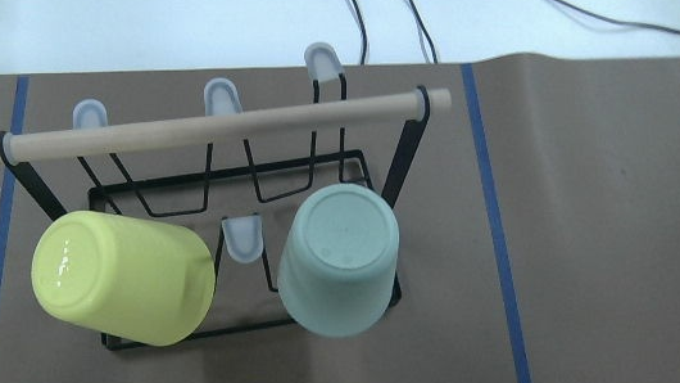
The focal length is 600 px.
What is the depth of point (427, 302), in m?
0.467
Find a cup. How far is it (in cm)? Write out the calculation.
Pixel: (131, 279)
Edge pixels: (33, 255), (212, 296)
Size in the image = √((212 − 33)² + (296 − 255)²) = 184 px
True size ≈ 10.3 cm
Depth = focal length × true size ÷ size in the image = 600 × 10.3 ÷ 184 = 33.6 cm
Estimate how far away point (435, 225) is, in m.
0.490
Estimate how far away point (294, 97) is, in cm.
53.0
